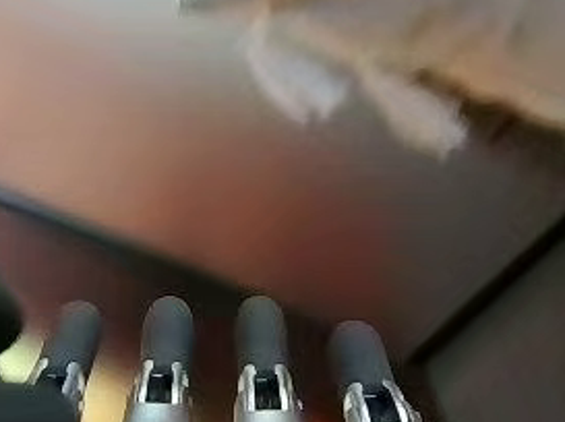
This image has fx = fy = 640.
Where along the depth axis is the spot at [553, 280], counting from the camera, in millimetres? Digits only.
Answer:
1106
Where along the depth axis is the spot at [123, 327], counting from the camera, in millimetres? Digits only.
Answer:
899
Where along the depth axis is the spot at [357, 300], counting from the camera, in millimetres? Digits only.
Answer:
1132
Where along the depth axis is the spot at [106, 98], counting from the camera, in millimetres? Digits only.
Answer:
887
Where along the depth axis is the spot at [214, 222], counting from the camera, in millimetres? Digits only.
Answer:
1021
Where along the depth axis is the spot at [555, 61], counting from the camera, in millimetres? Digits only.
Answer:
299
